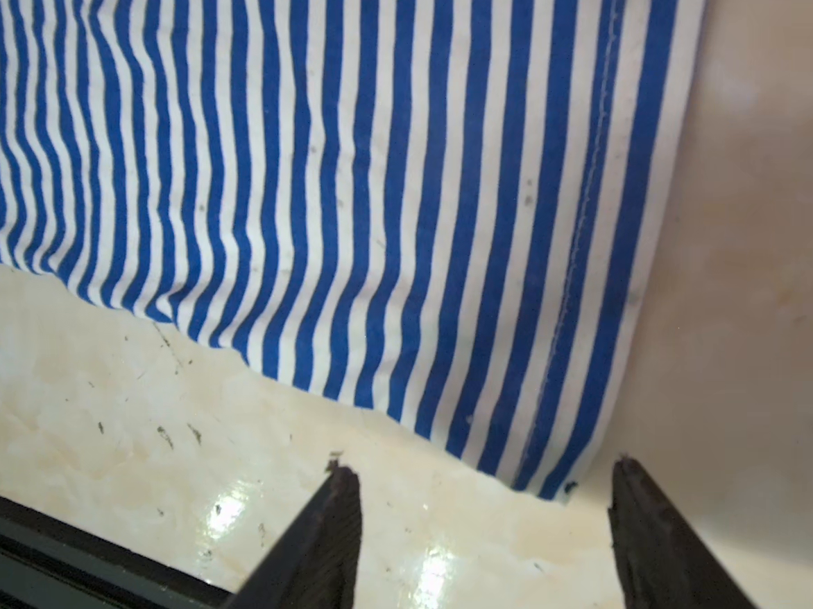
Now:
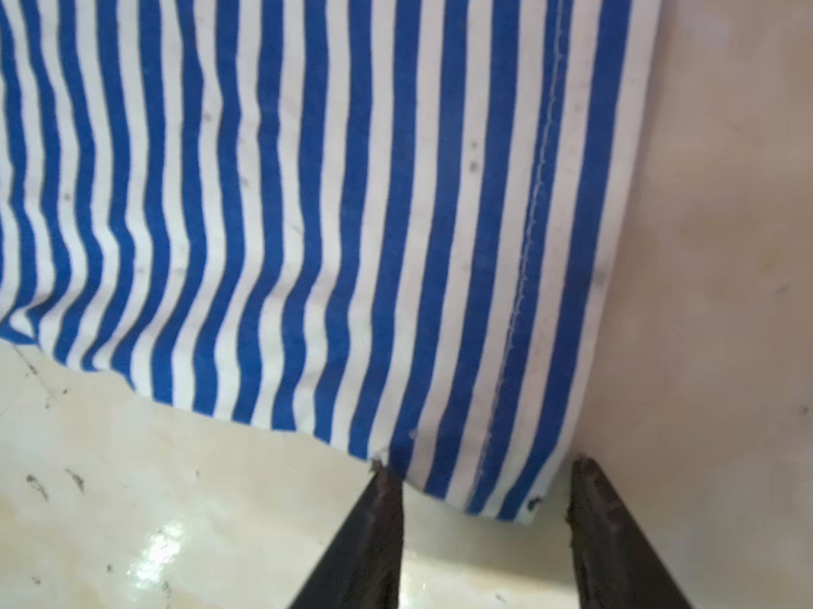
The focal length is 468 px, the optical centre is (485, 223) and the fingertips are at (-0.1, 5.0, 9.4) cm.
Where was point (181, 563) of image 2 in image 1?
[274, 510]
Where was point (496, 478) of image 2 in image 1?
[538, 462]
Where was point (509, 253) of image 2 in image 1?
[556, 274]
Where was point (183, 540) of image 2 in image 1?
[277, 490]
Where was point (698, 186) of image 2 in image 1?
[723, 225]
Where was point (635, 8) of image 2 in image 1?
[670, 76]
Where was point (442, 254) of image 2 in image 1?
[500, 271]
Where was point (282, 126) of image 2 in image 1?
[372, 159]
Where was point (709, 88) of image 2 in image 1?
[736, 142]
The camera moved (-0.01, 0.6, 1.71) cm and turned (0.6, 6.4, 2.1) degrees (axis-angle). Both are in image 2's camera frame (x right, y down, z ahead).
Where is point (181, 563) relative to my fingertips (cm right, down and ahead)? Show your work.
Match in image 1: (274, 510)
Lens distortion: small
Corrected for the turn = (274, 510) rotated by (-0.6, -6.4, -2.1) degrees = (218, 543)
Shift in x = 218 - 181 = 37 px
Pixels from centre = 218 - 485 = -267 px
Depth = (focal length × move right - pixels from centre × move ahead) / shift = (468 × (-0.01) - (-267) × 1.71) / 37 = (-4.68 - (-456.57)) / 37 = 451.89 / 37 = 12.2 cm
Right of the camera ≈ -7.9 cm
Down from the camera ≈ 8.4 cm
Offset = (right, down, depth) - fingertips = (-7.9, 8.4, 12.2) - (-0.1, 5.0, 9.4) = (-7.8, 3.4, 2.8) cm
Would the fingertips close on that exact spot? no
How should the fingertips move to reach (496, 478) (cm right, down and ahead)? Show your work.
Match in image 1: (538, 462)
Lens distortion: small
Corrected for the turn = (538, 462) rotated by (-0.6, -6.4, -2.1) degrees = (494, 465)
Shift in y = 465 - 478 = -13 px
Pixels from centre = 465 - 223 = 242 px
Depth = (focal length × move down - pixels from centre × move ahead) / shift = (468 × 0.6 - 242 × 1.71) / (-13) = (280.8 - 413.82) / (-13) = -133.02 / (-13) = 10.2 cm
Right of the camera ≈ 0.2 cm
Down from the camera ≈ 5.2 cm
Offset = (right, down, depth) - fingertips = (0.2, 5.2, 10.2) - (-0.1, 5.0, 9.4) = (0.3, 0.2, 0.8) cm
Would the fingertips close on that exact spot? maybe
